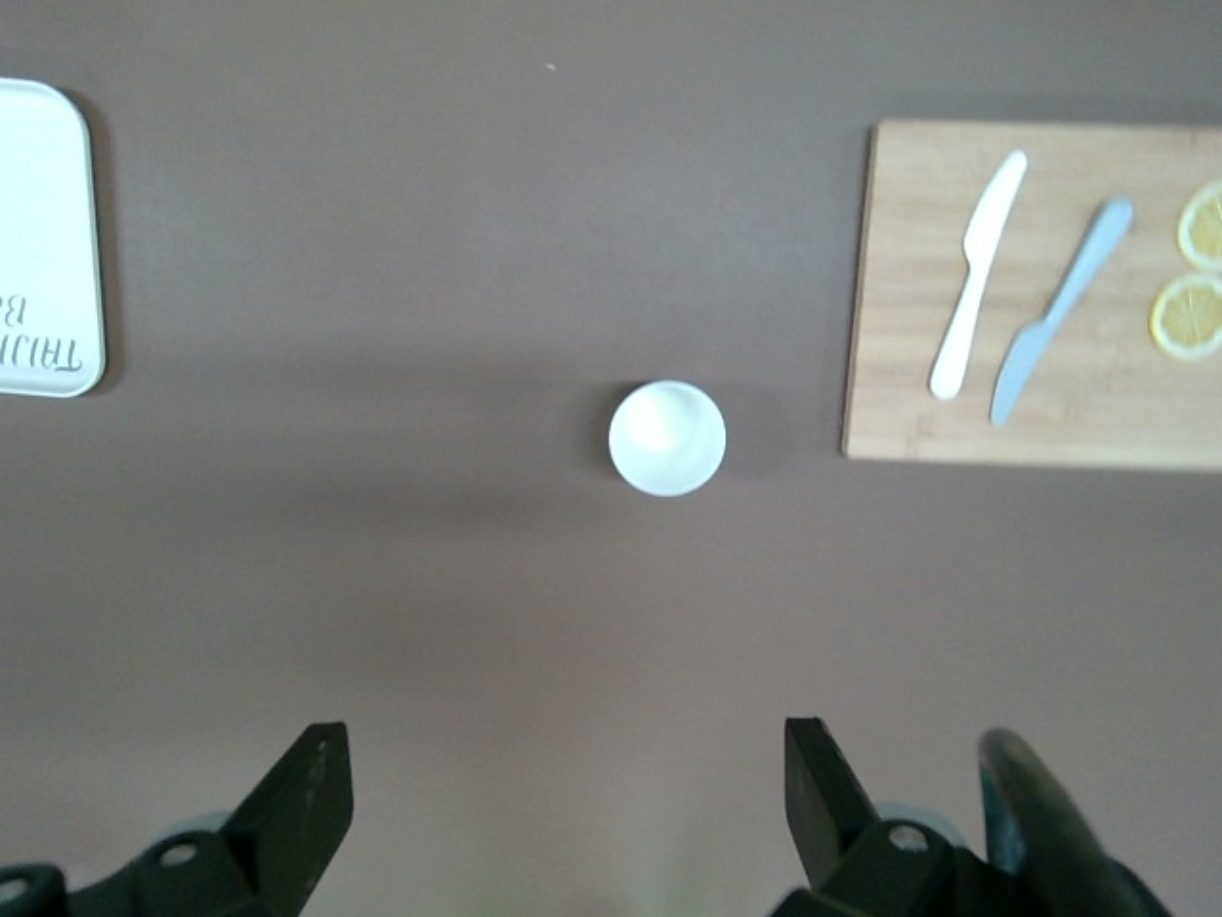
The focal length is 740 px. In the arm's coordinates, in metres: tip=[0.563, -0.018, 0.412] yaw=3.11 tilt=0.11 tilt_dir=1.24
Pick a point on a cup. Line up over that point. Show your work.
Cup: at (669, 428)
Going straight down, the gripper lands at: (610, 438)
Gap right in the image ≈ 0.042 m
Gap up in the image ≈ -0.004 m
Image right, in the arm's axes = (cos(yaw), sin(yaw)) = (cos(3.11), sin(3.11)) = (-1.000, 0.032)
Image up, in the arm's axes = (-sin(yaw), cos(yaw)) = (-0.032, -1.000)
Move = gap right × image right + gap up × image up = 0.042 × (-1.000, 0.032) + (-0.004) × (-0.032, -1.000) = (-0.042, 0.005) m
New position = tip + move = (0.563, -0.018) + (-0.042, 0.005) = (0.521, -0.013) m
Length of the move = √((-0.042)² + 0.005²) = 0.042 m
Lined up to begin with (within 0.02 m)? 0.042 ≥ 0.02, so no
